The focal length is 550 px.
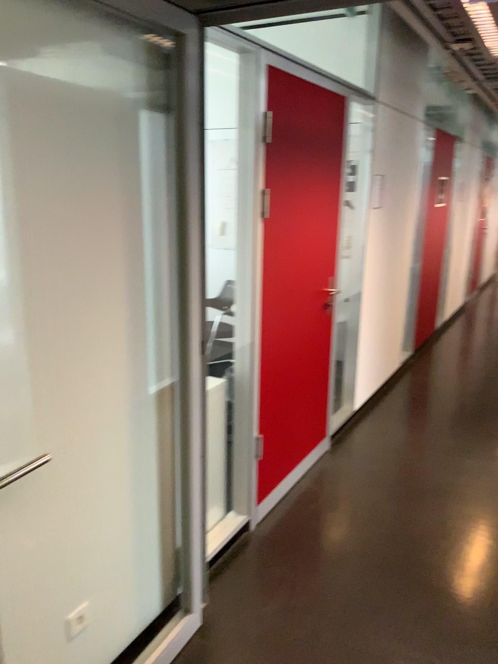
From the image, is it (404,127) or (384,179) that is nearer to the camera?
(384,179)

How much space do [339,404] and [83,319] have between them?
2402 mm

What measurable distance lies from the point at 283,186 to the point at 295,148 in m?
0.20

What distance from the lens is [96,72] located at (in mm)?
1469

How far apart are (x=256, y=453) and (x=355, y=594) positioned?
2.43 feet

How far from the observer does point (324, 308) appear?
3.27 meters

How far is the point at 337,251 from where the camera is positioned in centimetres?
353

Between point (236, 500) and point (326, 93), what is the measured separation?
6.70ft

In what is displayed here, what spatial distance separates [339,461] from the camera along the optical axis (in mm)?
3367

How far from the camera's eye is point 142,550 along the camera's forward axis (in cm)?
194

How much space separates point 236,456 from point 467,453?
1702 millimetres

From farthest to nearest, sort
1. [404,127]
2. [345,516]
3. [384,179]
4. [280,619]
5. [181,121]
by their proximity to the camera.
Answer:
[404,127] > [384,179] > [345,516] > [280,619] > [181,121]

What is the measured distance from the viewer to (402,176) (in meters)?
4.48

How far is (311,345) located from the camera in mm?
3244

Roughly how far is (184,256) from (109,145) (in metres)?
0.46

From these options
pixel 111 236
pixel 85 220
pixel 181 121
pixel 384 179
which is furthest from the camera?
pixel 384 179

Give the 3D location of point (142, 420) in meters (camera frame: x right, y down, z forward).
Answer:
(-0.35, 0.32, 1.83)

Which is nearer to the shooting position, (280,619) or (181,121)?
(181,121)

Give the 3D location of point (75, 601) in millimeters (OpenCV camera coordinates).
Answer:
(-521, 836, 1670)

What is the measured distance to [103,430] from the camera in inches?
66.6

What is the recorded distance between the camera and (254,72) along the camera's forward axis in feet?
7.22

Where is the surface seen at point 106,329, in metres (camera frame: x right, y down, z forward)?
(-0.42, 0.01, 1.64)
